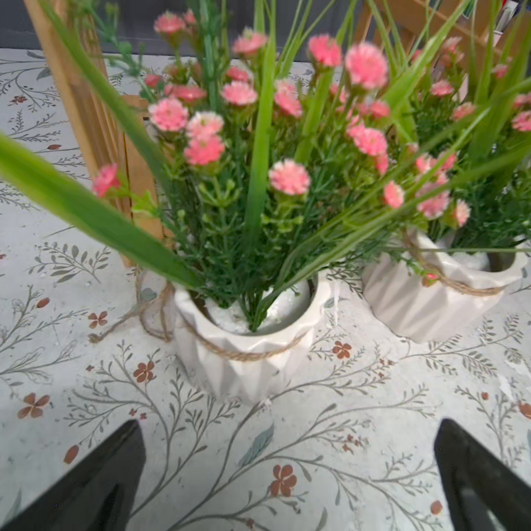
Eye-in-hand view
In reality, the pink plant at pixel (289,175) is 1.0 centimetres wide.
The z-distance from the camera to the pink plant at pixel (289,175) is 7.4 centimetres.
